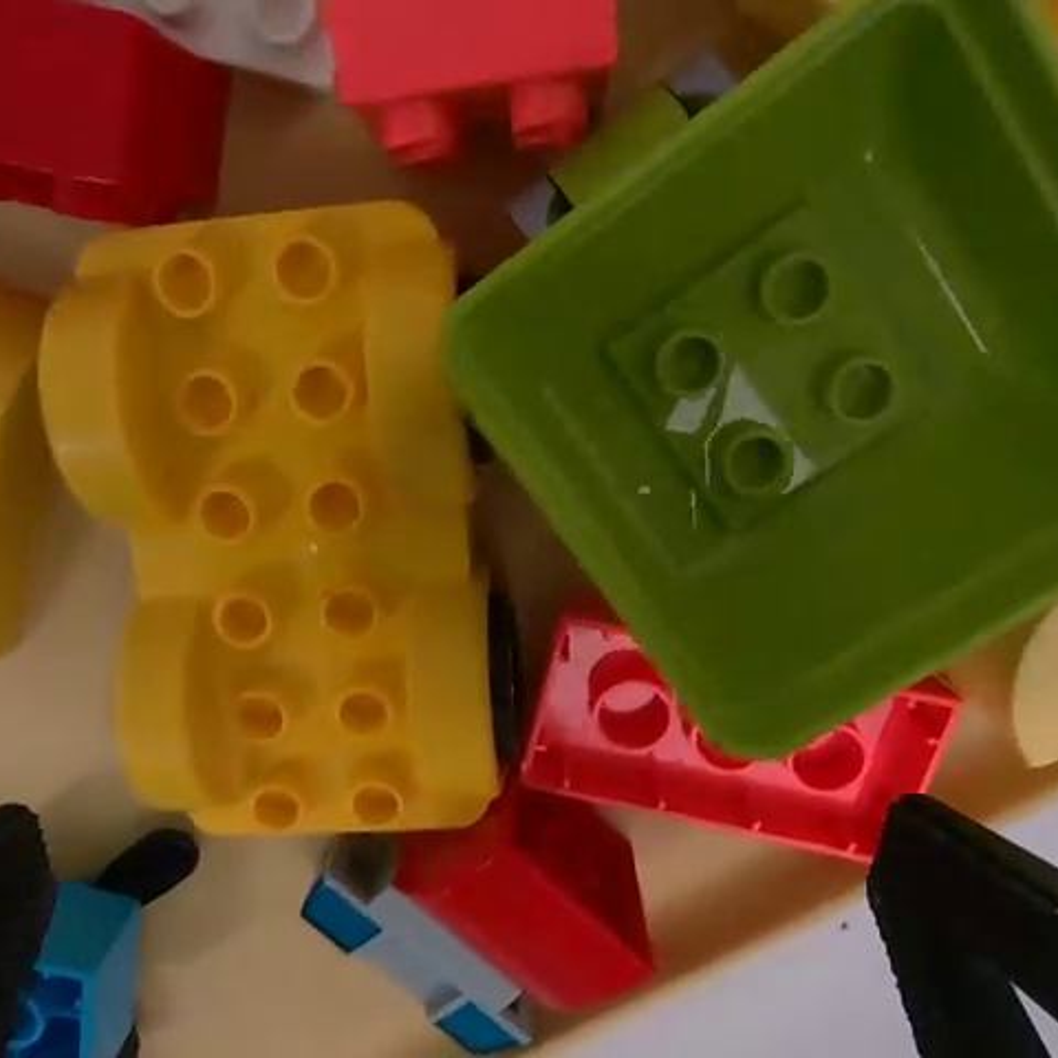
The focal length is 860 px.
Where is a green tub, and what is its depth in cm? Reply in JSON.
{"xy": [761, 605], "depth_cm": 11.3}
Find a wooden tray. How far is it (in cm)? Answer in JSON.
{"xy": [232, 915], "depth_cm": 17.5}
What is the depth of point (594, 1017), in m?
0.162
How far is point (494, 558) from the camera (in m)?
0.147
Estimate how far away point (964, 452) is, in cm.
10.9
